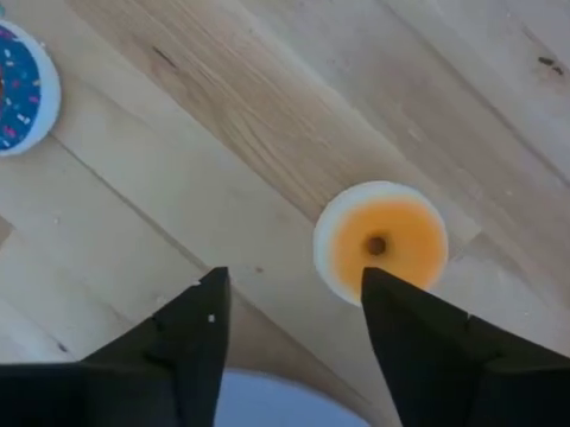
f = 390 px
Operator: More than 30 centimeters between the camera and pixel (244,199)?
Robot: no
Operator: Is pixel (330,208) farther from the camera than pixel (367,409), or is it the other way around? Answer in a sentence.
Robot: Pixel (367,409) lies farther out.
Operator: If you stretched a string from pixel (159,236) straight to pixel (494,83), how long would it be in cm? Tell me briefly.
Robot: Just about 14.3 centimeters.
